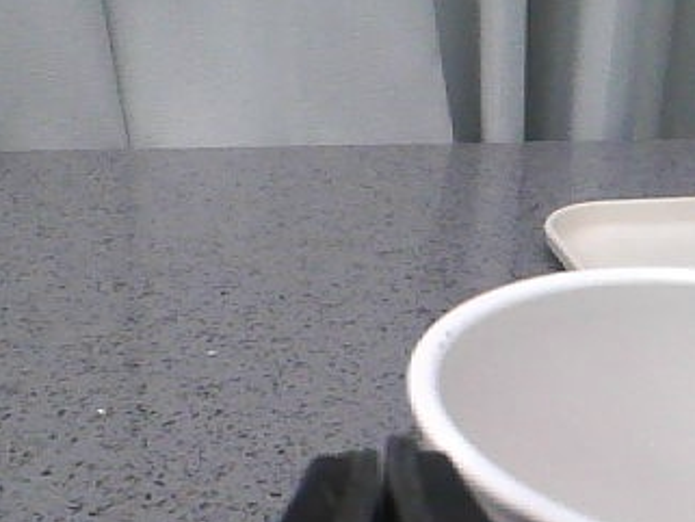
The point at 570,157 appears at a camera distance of 58.4 centimetres.
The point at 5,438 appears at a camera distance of 30.9 centimetres.
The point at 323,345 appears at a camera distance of 36.4 centimetres.
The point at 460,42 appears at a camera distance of 60.1 centimetres.
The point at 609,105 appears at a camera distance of 61.3 centimetres.
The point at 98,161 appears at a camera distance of 58.1 centimetres.
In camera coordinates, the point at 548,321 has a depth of 17.6 centimetres.
